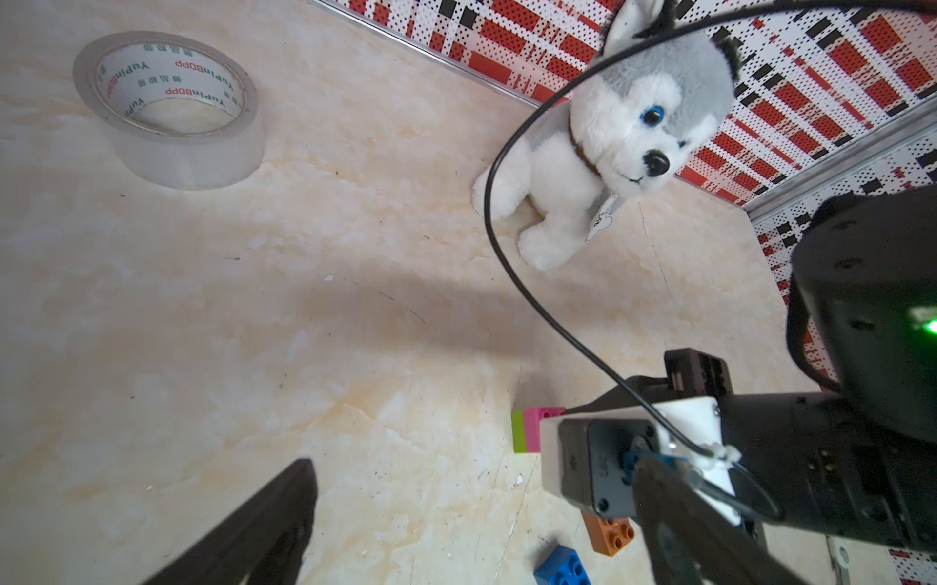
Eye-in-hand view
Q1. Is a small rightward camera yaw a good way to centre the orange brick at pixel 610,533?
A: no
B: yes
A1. B: yes

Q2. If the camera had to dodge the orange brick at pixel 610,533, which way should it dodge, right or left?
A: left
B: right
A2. A: left

